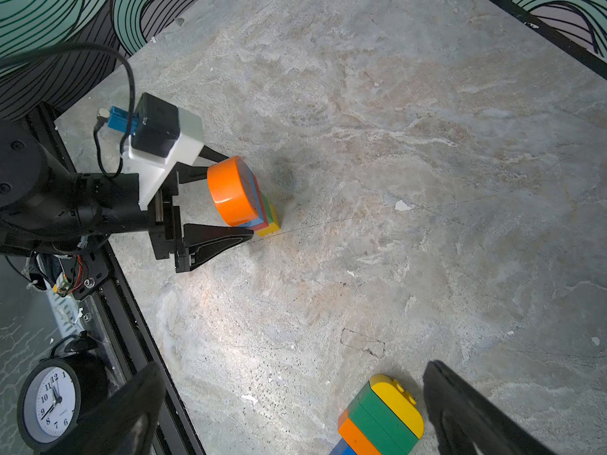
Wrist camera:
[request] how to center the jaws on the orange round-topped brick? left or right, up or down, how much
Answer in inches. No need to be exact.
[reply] 2 left, 0 up
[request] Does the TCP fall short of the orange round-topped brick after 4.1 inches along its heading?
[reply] Yep.
